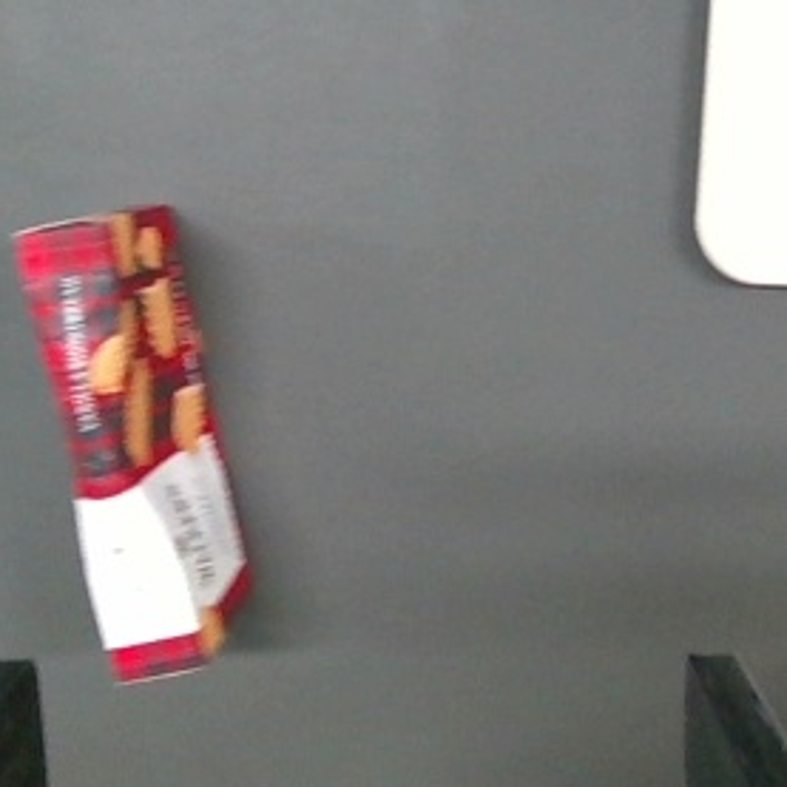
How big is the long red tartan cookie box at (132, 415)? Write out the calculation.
True size: about 21.4 cm
Endpoints: (91, 218), (185, 669)
Apparent size = sqrt((185 - 91)^2 + (669 - 218)^2) = 461 px
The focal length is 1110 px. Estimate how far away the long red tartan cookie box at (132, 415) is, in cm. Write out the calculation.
Depth = focal length * true size / apparent size = 1110 * 21.4 / 461 = 51.5 cm
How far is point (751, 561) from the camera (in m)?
0.599
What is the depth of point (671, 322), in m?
0.581
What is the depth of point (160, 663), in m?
0.515
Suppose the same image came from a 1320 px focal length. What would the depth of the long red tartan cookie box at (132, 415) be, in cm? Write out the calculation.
Depth = focal length * true size / apparent size = 1320 * 21.4 / 461 = 61.3 cm
